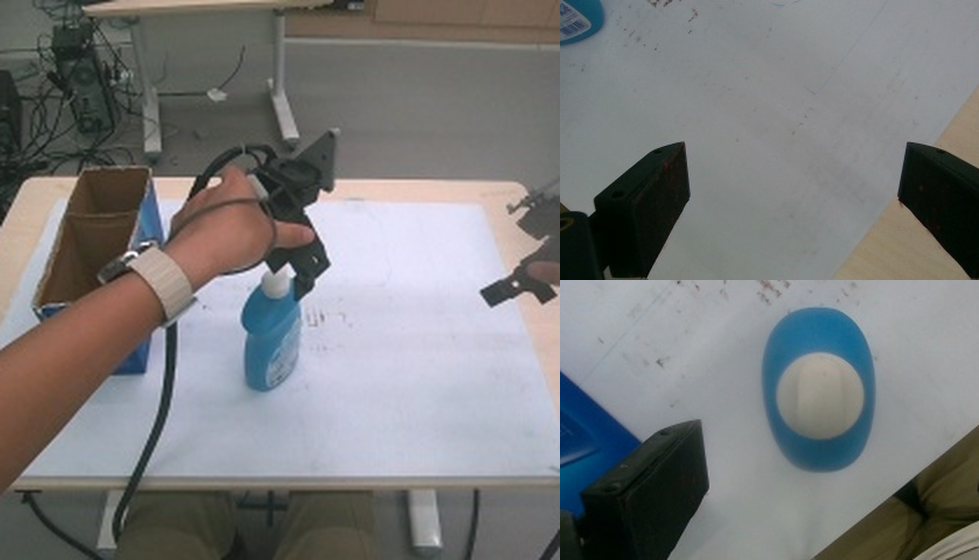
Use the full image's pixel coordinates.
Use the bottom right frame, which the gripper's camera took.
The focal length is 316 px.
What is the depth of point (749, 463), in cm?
33.1
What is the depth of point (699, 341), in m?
0.303
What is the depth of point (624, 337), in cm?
30.1
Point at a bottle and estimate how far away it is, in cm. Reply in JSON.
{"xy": [820, 393], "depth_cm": 10.9}
